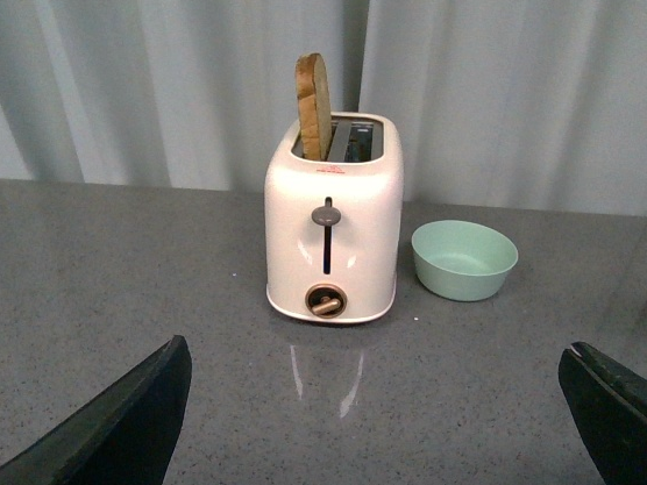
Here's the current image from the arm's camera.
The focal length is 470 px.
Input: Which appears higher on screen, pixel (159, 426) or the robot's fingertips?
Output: the robot's fingertips
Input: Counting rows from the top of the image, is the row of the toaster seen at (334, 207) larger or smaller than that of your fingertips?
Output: smaller
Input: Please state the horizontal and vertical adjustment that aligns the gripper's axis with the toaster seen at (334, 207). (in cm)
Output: left: 0.5 / down: 8.9
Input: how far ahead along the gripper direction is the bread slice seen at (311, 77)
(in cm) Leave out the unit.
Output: 37.1
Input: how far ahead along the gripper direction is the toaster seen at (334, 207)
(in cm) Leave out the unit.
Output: 28.0
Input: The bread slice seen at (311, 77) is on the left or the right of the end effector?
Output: left
